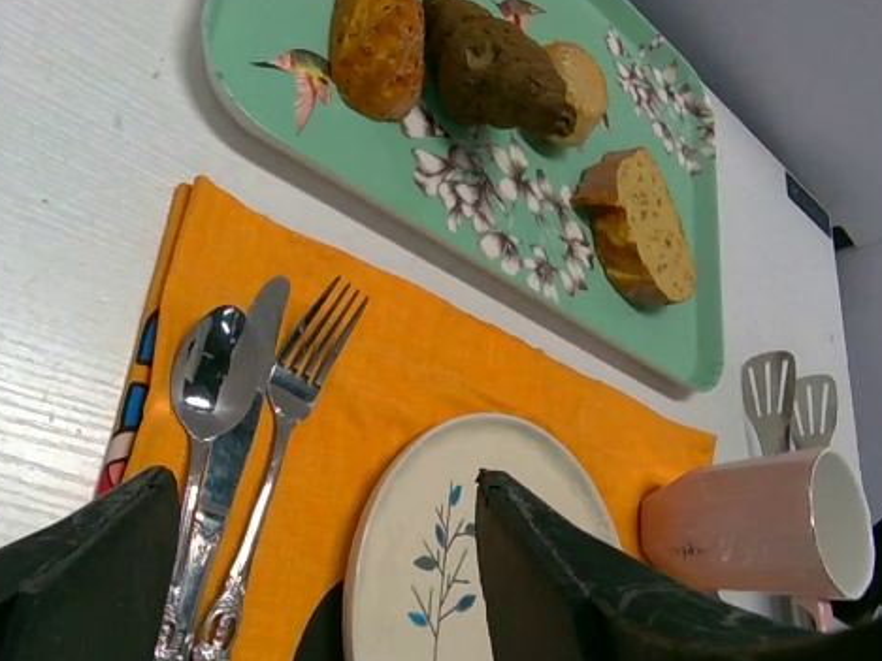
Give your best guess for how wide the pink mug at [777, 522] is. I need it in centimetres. 7.5 centimetres
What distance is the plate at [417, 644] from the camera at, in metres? 0.337 metres
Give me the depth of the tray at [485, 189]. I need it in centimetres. 44.7 centimetres
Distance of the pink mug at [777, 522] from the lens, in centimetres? 39.8 centimetres
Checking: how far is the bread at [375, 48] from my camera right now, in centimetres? 37.3 centimetres
